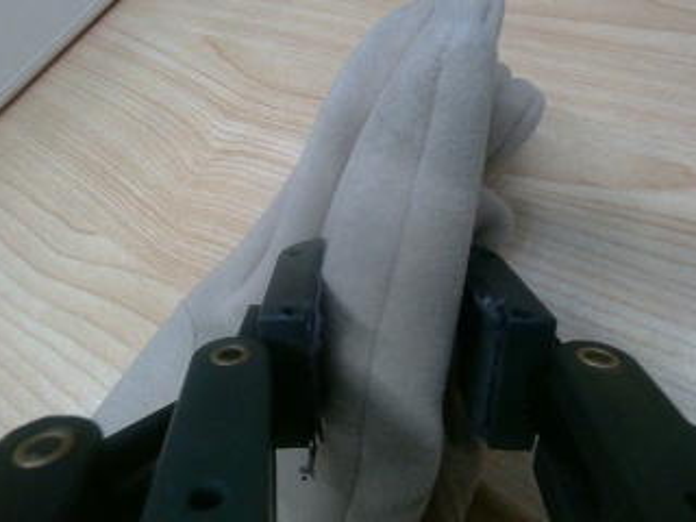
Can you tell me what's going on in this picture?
A black two-fingered gripper is closed around a soft, pale grey glove on a light wooden surface.

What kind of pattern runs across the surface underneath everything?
Wavy wood grain

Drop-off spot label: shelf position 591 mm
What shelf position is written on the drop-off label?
The label gives a shelf position of 591 mm.

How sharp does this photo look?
A bit soft and grainy

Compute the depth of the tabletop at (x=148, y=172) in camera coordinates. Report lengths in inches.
6.9 inches

